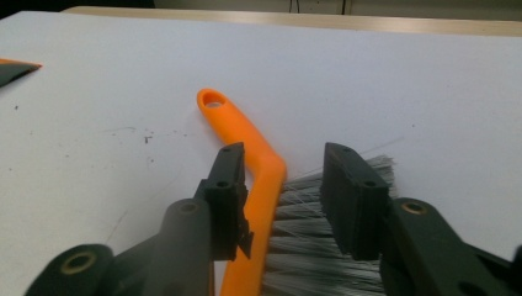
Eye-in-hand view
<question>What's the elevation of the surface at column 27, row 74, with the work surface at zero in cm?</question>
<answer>0.0</answer>
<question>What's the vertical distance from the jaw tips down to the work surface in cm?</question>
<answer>4.5</answer>
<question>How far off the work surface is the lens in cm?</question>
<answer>13.0</answer>
